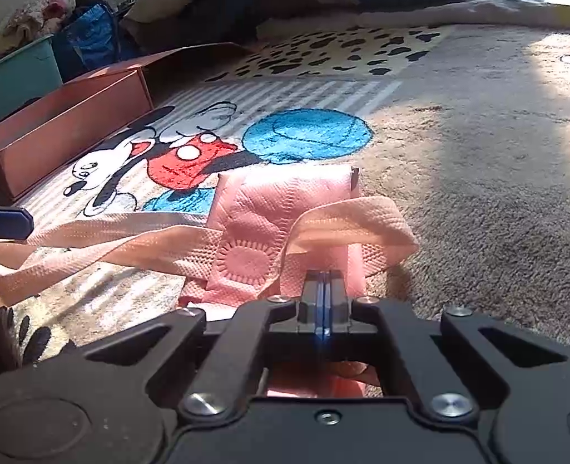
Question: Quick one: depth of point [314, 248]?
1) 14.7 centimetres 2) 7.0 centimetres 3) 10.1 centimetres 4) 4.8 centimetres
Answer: 1

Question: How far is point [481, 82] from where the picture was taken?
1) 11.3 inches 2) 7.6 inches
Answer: 1

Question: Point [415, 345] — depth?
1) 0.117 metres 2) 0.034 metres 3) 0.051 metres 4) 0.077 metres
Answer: 4

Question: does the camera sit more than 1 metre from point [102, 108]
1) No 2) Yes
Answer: 1

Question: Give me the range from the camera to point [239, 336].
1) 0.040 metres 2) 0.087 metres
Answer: 2

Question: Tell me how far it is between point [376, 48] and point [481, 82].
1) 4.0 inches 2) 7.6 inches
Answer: 2

